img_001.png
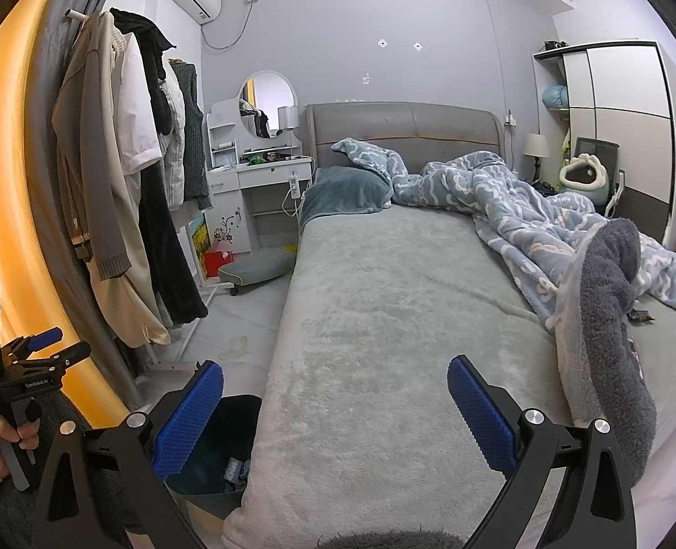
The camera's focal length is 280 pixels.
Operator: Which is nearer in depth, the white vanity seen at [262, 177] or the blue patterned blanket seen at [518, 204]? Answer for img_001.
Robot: The blue patterned blanket.
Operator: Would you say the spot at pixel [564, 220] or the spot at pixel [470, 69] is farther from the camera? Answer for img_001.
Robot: The spot at pixel [470, 69].
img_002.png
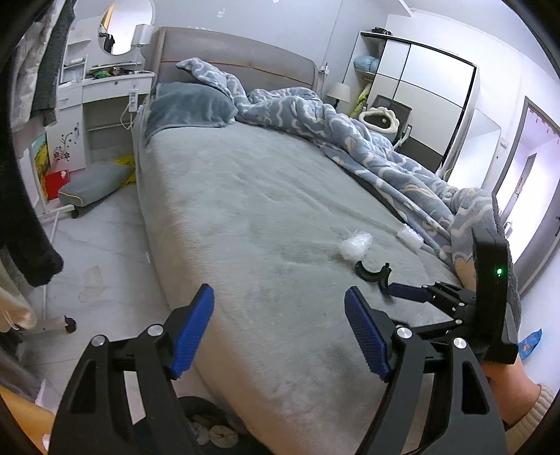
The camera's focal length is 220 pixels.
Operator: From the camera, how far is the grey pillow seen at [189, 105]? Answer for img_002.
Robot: Approx. 75.1 cm.
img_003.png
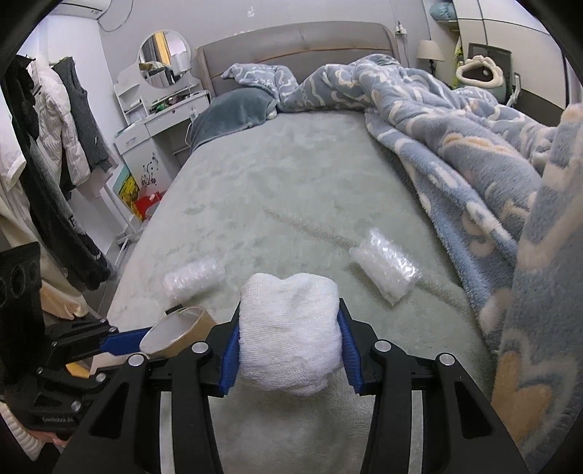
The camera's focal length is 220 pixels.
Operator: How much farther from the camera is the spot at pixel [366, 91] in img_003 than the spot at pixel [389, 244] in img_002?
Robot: 11.4 cm.
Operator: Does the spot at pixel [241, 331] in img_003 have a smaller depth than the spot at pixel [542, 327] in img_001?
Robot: Yes.
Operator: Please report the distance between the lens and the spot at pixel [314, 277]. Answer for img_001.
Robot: Approx. 65.0 cm.
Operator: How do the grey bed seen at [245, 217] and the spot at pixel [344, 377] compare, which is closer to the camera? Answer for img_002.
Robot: The spot at pixel [344, 377].
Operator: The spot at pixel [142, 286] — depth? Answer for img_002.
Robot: Approx. 63.4 cm.
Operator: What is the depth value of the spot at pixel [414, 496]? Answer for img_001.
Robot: Approx. 18.5 cm.
